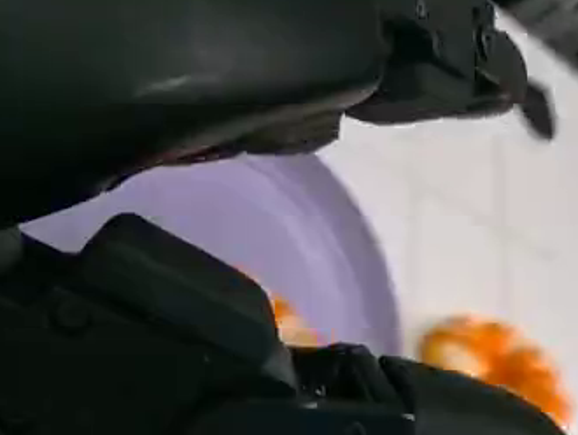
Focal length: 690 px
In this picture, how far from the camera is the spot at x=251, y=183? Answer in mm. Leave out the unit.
344

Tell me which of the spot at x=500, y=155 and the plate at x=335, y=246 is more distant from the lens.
spot at x=500, y=155

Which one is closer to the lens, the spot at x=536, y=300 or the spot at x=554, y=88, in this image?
spot at x=536, y=300

